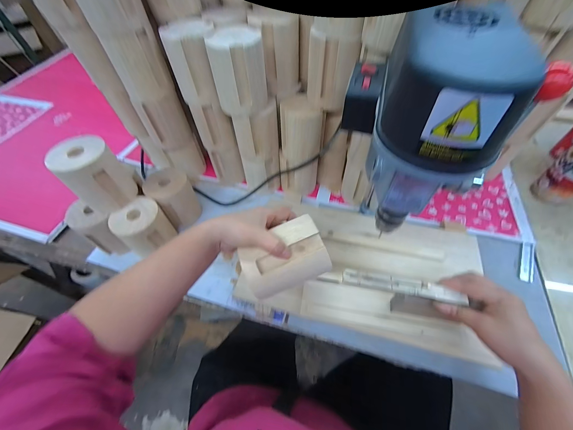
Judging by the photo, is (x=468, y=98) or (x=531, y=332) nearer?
(x=468, y=98)

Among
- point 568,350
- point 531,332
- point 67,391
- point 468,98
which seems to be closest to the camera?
point 468,98

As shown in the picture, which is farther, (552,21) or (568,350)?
(568,350)

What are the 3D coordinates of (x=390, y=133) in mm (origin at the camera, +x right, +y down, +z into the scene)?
(81, -64, 192)

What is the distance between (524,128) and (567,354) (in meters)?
0.374

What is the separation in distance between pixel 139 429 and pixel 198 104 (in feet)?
3.584

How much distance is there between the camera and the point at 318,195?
0.553 meters

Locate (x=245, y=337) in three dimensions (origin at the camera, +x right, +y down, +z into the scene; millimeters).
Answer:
(-81, 242, 490)

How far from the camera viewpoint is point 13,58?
4.866 feet

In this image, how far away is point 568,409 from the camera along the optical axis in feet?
0.719

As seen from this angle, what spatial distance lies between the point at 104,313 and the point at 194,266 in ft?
0.303

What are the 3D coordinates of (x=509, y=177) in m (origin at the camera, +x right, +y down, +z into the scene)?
(0.502, -0.084, 0.556)

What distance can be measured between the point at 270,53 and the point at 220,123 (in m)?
0.143

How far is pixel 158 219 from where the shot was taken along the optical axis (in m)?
0.424

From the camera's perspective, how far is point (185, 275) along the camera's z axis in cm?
27.9

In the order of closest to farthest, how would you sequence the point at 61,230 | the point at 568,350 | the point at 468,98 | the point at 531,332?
1. the point at 468,98
2. the point at 531,332
3. the point at 568,350
4. the point at 61,230

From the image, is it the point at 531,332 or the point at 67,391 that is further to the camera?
the point at 531,332

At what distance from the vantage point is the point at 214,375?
0.461m

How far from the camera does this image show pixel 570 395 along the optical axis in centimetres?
22.3

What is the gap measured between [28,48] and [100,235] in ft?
7.027

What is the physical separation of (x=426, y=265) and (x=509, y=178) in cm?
34.4

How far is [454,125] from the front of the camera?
0.156 meters

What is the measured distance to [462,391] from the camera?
78.9cm
